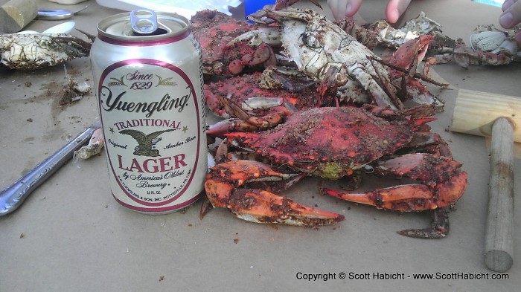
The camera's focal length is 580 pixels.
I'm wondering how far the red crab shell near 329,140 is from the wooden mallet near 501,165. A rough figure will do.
13 centimeters
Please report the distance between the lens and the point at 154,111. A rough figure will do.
34 centimeters
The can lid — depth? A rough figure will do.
34 centimeters
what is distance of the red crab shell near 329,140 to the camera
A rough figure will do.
39 centimeters
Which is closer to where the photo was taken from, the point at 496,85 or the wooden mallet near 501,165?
the wooden mallet near 501,165
